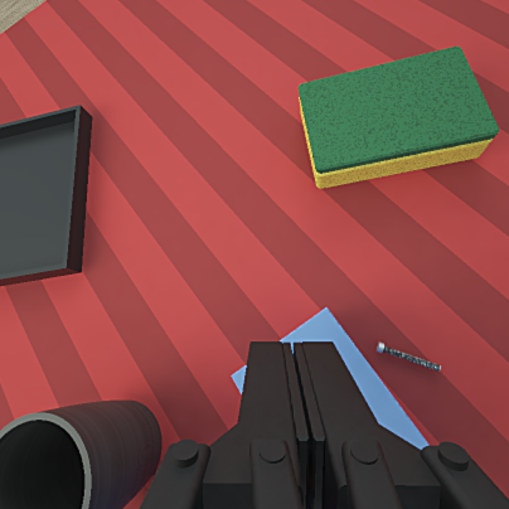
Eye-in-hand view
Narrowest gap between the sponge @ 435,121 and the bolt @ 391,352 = 8.2 centimetres
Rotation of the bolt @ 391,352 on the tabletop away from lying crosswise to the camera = 20°
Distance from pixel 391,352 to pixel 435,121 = 11.1 centimetres
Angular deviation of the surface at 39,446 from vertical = 2°
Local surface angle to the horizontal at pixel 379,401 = 0°
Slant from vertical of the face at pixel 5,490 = 1°
